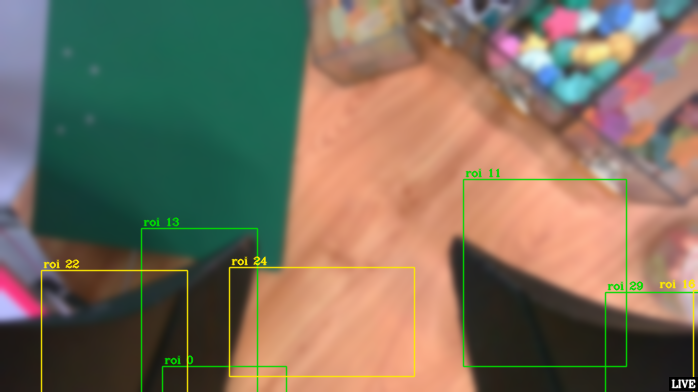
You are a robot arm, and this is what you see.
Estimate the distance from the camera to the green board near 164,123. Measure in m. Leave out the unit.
0.372

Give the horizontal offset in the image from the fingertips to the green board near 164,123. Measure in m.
0.201 left

